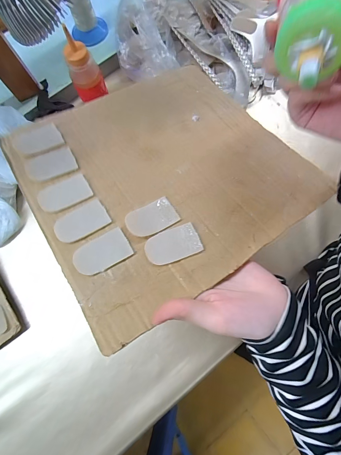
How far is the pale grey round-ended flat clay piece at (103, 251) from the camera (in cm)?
23.8
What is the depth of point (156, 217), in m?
0.25
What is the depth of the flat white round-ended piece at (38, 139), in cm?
28.9
